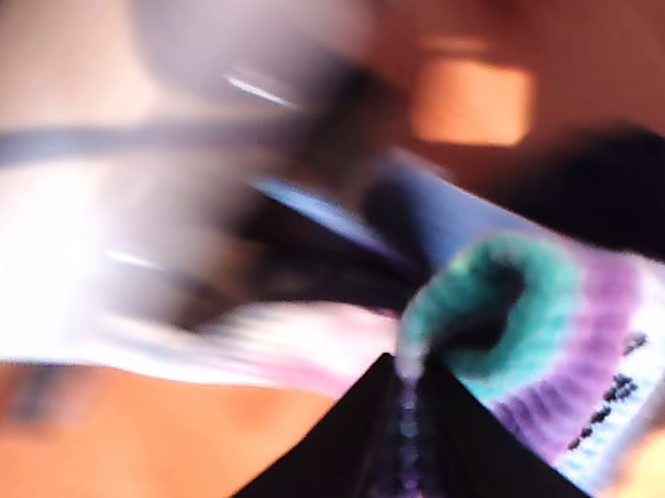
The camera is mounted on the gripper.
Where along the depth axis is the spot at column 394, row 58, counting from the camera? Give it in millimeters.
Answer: 232 mm
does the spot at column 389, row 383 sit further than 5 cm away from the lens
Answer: yes
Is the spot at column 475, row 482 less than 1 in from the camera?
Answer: no
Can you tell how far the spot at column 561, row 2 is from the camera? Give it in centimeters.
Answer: 21.2 cm
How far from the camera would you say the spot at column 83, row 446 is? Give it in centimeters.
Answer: 28.8 cm
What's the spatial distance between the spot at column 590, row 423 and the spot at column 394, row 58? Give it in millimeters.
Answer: 139 mm
